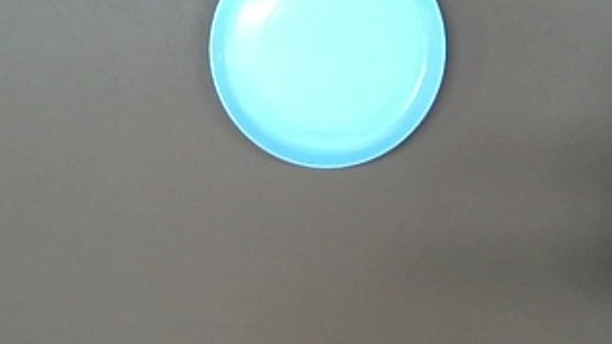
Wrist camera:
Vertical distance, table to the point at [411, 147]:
0.0 centimeters
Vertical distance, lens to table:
60.7 centimeters
